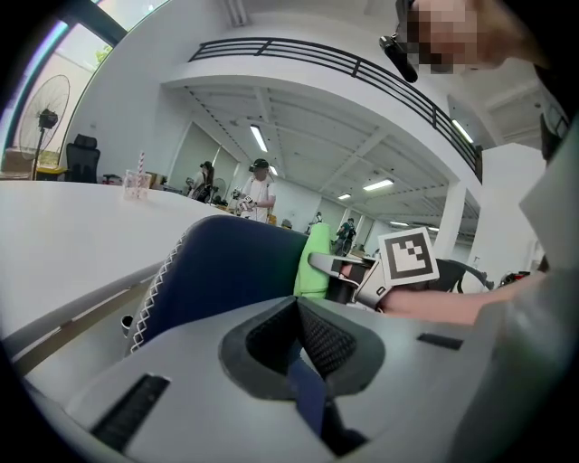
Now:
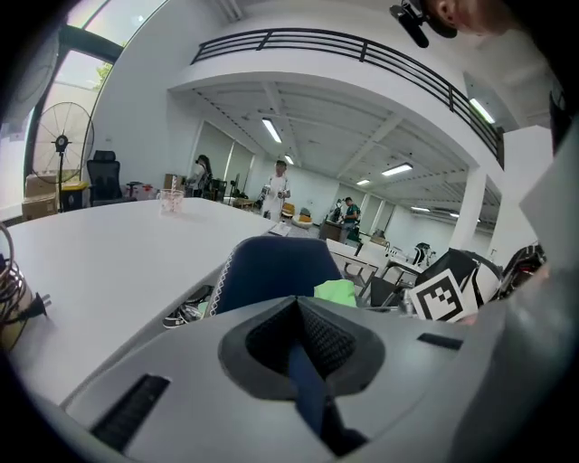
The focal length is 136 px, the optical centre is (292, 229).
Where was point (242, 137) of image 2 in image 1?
[229, 143]
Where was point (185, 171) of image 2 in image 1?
[166, 170]
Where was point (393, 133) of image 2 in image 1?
[377, 148]
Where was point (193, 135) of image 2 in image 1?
[179, 135]
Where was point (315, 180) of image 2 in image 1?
[298, 192]
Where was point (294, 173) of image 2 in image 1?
[278, 184]
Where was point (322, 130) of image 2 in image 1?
[308, 143]
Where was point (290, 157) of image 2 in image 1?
[275, 168]
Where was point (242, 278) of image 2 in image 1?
[190, 274]
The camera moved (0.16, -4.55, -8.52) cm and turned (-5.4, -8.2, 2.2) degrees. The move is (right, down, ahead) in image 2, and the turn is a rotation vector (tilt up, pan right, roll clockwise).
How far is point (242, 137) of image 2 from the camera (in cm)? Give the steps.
Same point in image 1: (229, 143)
Lens distortion: too large to triangulate
Estimated depth ≈ 408.8 cm
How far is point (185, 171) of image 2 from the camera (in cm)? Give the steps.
Same point in image 1: (166, 170)
Lens distortion: too large to triangulate
Estimated depth ≈ 269.5 cm
